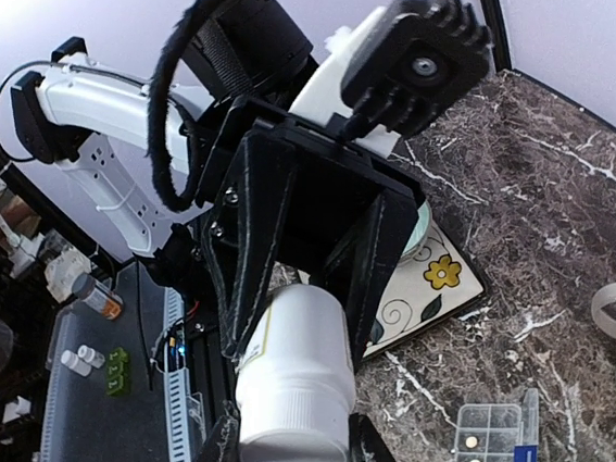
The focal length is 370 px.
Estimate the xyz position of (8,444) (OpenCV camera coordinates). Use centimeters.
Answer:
(-70.5, 49.9, 57.4)

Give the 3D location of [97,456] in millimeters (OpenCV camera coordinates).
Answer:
(-347, 372, 470)

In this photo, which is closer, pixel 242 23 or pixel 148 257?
pixel 242 23

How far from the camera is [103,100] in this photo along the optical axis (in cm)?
27.3

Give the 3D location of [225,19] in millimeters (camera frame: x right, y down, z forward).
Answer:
(-44, -117, 179)

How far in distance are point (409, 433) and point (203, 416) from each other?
0.277 m

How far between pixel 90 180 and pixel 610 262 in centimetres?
63.5

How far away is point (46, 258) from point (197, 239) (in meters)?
0.906

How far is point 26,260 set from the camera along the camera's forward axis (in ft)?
3.500

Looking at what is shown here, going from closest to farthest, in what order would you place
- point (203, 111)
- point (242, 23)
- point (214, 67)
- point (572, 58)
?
point (242, 23)
point (214, 67)
point (203, 111)
point (572, 58)

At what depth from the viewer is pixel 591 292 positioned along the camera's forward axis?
13.46 inches

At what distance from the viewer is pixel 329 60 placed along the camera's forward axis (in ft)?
0.466

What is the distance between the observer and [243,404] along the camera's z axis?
3.48 inches

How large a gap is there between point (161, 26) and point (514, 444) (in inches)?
29.78

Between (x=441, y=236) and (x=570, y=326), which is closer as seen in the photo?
(x=570, y=326)

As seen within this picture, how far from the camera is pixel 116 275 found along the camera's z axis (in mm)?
782

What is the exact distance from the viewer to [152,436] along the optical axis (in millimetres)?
459

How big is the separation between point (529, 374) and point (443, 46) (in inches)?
14.25

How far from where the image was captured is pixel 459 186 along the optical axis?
1.747ft

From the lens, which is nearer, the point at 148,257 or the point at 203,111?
the point at 203,111

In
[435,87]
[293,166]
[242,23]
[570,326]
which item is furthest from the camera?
[570,326]

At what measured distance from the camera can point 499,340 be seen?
1.200 feet

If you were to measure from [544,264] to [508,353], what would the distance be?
0.408 ft
